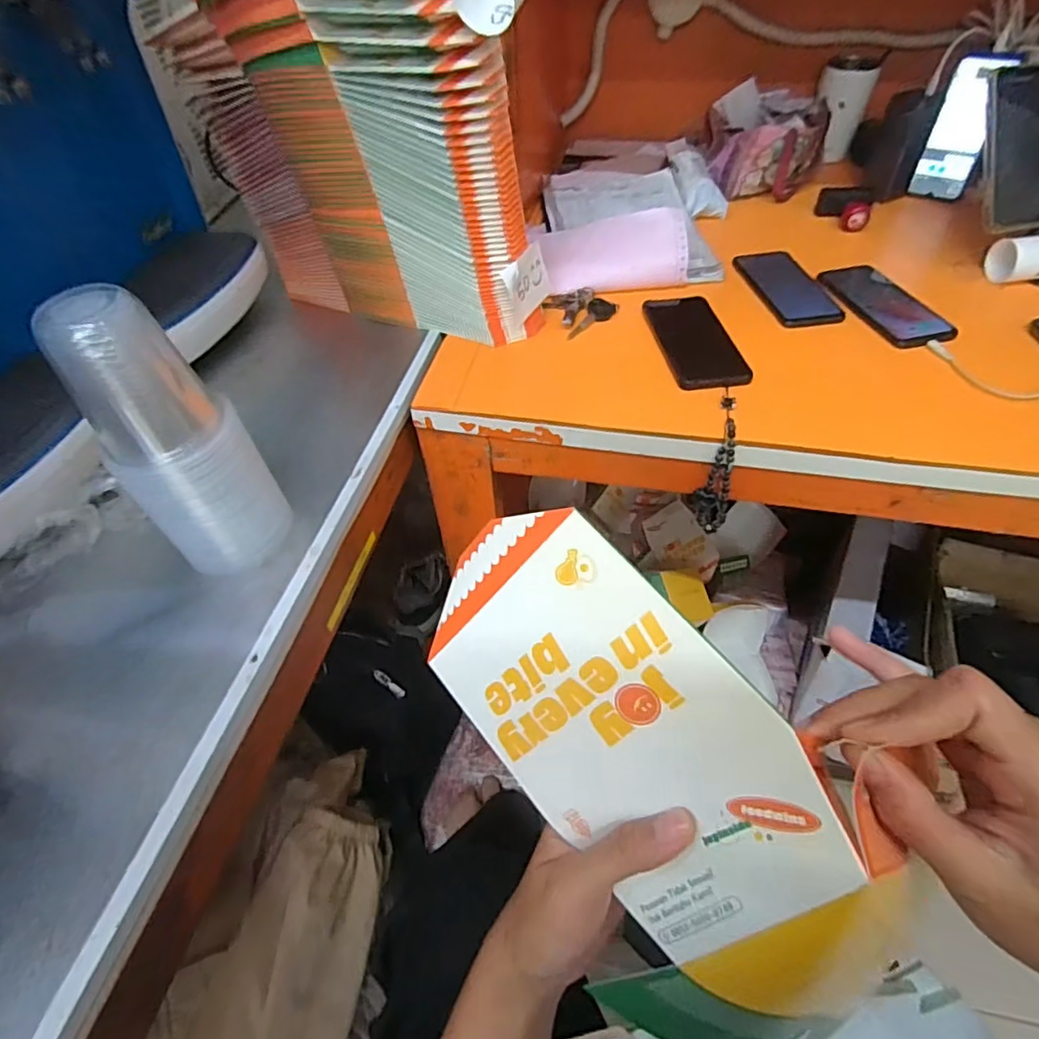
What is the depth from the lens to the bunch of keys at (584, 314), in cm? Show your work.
Edges: (542, 305), (618, 306)
True span across the line of sight ~ 9.1 cm
Apparent span = sqrt((618 - 542)**2 + (306 - 305)**2) = 76 px
Focal length ~ 580 px
Depth = focal length * true span / apparent span = 580 * 9.1 / 76 = 69.4 cm
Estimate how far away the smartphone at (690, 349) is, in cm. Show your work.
Edges: (643, 305), (750, 382)
True span across the line of sight ~ 14.9 cm
Apparent span = sqrt((750 - 643)**2 + (382 - 305)**2) = 132 px
Depth = focal length * true span / apparent span = 580 * 14.9 / 132 = 65.5 cm
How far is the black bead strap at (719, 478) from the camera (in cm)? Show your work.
Edges: (736, 403), (696, 520)
True span across the line of sight ~ 12.4 cm
Apparent span = sqrt((736 - 696)**2 + (520 - 403)**2) = 124 px
Depth = focal length * true span / apparent span = 580 * 12.4 / 124 = 58.0 cm
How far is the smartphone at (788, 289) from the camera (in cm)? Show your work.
Edges: (732, 261), (844, 319)
True span across the line of sight ~ 15.6 cm
Apparent span = sqrt((844 - 732)**2 + (319 - 261)**2) = 126 px
Depth = focal length * true span / apparent span = 580 * 15.6 / 126 = 71.8 cm
